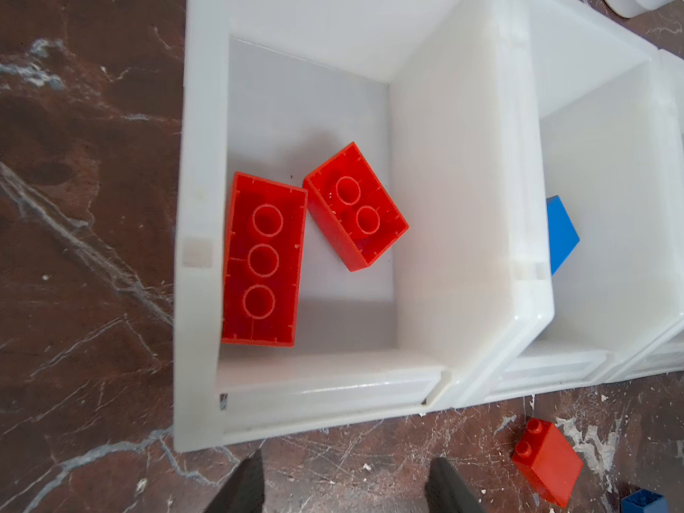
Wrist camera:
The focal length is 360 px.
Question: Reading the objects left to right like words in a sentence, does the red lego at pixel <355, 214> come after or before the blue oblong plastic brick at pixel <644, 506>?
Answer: Before

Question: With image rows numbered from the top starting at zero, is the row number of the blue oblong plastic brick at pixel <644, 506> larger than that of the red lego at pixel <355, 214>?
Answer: Yes

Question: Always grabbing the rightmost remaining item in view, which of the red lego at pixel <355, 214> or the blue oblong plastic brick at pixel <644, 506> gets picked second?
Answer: The red lego

